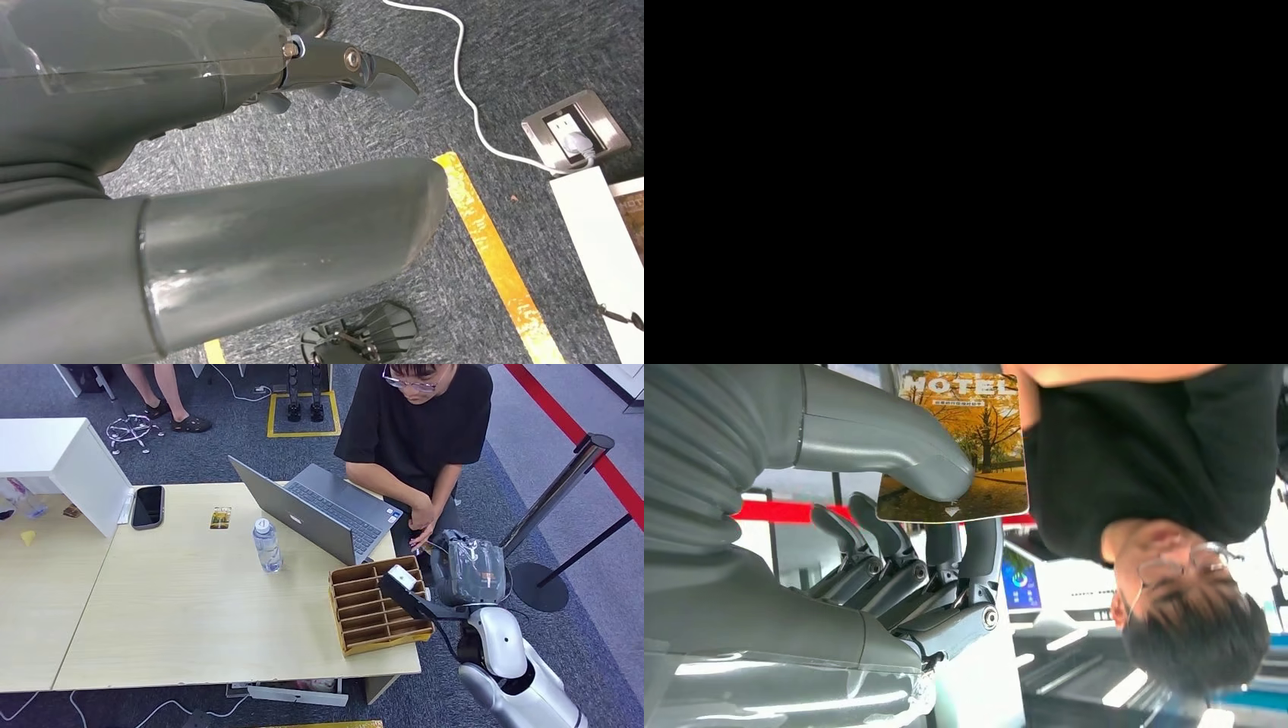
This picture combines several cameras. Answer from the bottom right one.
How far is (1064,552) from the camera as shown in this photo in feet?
2.123

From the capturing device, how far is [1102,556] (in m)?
0.576

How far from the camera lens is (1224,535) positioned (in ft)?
1.547

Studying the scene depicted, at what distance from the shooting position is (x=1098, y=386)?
55.7 centimetres

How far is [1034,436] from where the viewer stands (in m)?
0.672
